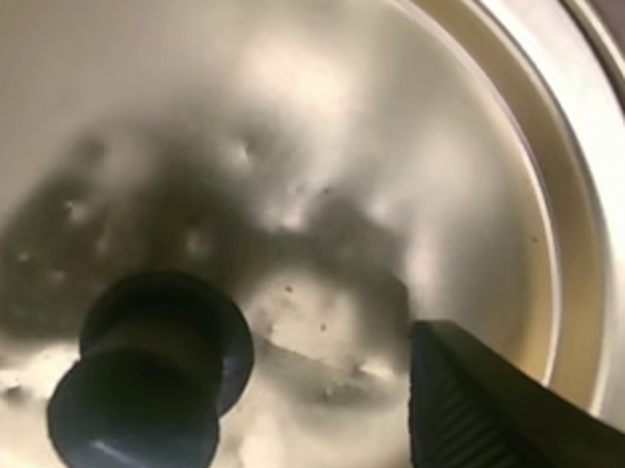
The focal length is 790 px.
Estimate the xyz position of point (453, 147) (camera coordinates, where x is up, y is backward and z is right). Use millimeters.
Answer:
(14, -126, 23)

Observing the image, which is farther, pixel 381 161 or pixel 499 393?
pixel 381 161

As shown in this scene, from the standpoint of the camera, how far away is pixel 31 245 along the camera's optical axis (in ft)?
0.425

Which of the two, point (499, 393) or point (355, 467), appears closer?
point (499, 393)

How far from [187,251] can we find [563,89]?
65 mm

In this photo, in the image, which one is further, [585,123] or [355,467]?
[355,467]

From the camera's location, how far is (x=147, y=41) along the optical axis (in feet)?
0.395

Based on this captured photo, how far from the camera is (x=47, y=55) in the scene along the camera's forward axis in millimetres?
121

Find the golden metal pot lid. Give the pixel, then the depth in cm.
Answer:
[285, 39], 12.1 cm

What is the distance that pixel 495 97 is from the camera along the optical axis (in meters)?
0.124

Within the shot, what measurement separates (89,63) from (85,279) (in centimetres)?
3.6

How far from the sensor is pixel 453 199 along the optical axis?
129mm

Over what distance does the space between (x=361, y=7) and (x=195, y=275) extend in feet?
0.169

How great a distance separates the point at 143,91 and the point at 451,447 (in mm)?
70

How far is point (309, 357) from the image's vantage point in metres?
0.137

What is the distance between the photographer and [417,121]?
125mm

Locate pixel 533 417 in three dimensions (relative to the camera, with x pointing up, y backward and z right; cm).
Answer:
(-1.9, -8.4, 2.3)

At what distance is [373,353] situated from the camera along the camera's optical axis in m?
0.137
